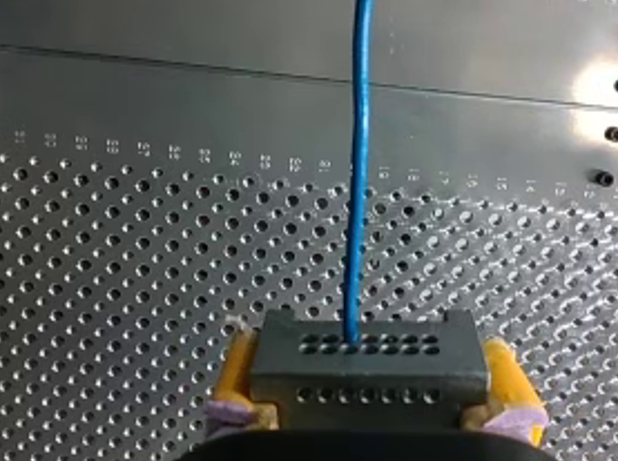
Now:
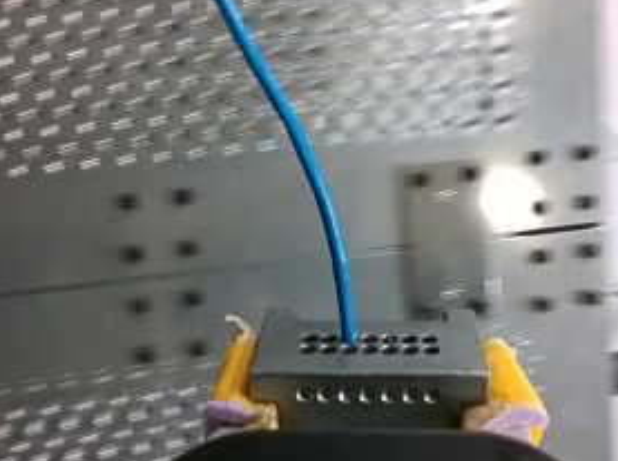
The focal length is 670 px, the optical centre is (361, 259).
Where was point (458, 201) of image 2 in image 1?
out of view
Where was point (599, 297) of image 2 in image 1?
out of view
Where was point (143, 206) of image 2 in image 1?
out of view
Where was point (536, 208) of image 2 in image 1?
out of view
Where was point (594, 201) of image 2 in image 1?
out of view
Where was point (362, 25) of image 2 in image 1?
out of view
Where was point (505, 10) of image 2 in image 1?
out of view
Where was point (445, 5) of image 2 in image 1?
out of view
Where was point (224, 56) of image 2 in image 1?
out of view
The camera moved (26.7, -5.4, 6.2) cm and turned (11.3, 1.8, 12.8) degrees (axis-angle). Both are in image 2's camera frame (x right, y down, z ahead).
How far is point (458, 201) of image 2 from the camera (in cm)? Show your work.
Same point in image 1: out of view, so can't triangulate
Depth by eye ≈ 40.0 cm
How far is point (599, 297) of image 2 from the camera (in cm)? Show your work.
Same point in image 1: out of view, so can't triangulate
Depth by eye ≈ 41.8 cm
